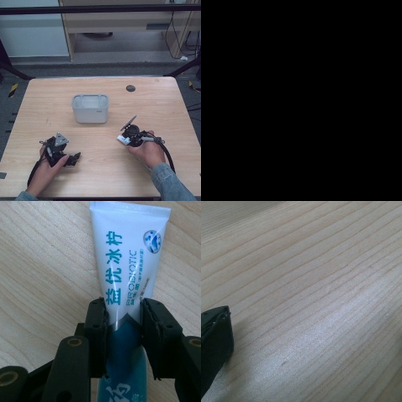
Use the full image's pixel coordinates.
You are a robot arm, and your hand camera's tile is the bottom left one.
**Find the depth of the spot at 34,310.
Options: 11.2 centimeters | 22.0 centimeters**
11.2 centimeters

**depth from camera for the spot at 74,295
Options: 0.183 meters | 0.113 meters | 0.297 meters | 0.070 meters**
0.113 meters

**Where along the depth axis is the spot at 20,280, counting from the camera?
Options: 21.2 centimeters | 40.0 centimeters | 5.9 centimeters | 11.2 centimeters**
11.2 centimeters

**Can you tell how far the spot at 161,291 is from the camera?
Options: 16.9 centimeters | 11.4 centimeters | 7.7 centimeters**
11.4 centimeters

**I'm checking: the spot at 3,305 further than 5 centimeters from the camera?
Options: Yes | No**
Yes

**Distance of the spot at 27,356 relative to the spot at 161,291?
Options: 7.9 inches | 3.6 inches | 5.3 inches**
3.6 inches

